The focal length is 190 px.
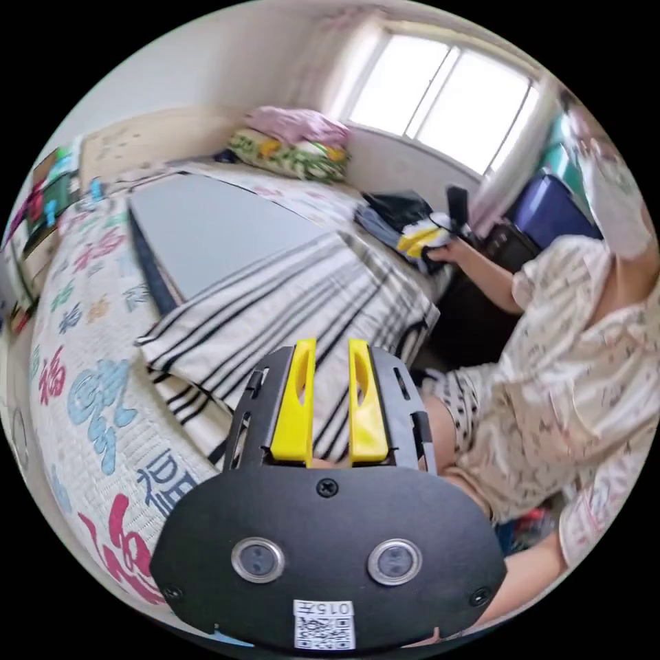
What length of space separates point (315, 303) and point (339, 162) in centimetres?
170.6

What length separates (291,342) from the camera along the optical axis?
0.30m

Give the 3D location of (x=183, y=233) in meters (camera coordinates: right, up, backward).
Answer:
(-0.409, 0.281, -0.389)

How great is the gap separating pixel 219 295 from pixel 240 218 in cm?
35.1

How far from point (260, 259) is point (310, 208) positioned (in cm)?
53.5

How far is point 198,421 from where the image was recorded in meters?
0.20

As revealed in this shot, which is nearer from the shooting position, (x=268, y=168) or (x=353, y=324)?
(x=353, y=324)

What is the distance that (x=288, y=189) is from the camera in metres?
0.90

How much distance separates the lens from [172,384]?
20.9cm

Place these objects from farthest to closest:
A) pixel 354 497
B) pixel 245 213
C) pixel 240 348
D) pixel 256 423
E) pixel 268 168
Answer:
pixel 268 168 > pixel 245 213 > pixel 240 348 > pixel 256 423 > pixel 354 497

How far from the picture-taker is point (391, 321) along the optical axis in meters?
0.41

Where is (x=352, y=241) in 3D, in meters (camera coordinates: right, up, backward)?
(0.065, 0.301, -0.571)

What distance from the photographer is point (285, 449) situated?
0.06 meters

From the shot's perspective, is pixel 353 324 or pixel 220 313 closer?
pixel 220 313

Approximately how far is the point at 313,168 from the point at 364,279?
1.35m

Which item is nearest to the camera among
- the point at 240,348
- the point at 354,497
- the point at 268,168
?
the point at 354,497

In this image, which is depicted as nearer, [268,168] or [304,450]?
[304,450]

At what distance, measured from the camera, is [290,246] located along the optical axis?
18.27 inches

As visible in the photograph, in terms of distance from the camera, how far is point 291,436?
6.5 centimetres

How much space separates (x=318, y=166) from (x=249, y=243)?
1.32m

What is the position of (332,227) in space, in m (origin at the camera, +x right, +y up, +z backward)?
(0.001, 0.415, -0.669)

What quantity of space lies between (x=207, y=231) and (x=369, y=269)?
1.536 ft

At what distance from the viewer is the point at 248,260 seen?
0.39 m
